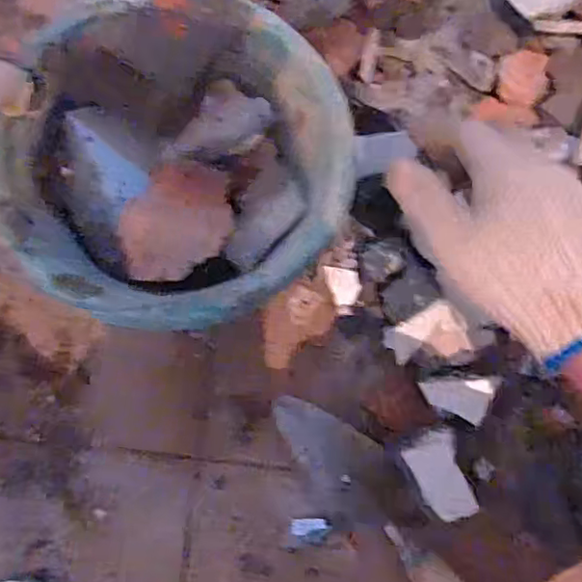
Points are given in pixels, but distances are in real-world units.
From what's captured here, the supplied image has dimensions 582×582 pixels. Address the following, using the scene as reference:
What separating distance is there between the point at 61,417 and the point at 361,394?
27.8cm

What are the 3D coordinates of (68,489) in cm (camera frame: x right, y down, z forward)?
(-19.7, 17.4, 53.4)

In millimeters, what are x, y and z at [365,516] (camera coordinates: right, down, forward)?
(63, 194, 547)

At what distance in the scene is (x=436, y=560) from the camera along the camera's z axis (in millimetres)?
541

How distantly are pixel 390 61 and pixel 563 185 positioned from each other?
29.4 cm

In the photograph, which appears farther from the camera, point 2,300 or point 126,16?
point 2,300

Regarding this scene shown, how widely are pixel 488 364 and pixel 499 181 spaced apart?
238 mm

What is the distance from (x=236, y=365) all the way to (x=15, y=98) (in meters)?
0.31

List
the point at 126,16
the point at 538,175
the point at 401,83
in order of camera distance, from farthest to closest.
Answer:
the point at 401,83 → the point at 126,16 → the point at 538,175

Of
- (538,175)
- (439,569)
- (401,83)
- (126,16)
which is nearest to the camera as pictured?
(538,175)

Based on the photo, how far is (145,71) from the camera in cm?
44.3

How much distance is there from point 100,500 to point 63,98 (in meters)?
0.35

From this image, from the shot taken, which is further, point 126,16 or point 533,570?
point 533,570

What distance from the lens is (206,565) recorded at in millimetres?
539

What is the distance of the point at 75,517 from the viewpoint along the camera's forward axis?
529mm

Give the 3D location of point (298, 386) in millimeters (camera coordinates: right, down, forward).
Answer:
(6, 89, 580)

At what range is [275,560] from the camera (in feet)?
1.78

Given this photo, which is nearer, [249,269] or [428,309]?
[249,269]

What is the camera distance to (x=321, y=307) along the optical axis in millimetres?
583

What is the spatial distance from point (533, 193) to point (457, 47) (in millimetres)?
303

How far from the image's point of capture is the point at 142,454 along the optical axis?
0.55 metres

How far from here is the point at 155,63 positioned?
1.443 feet

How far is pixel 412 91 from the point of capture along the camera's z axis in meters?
0.59
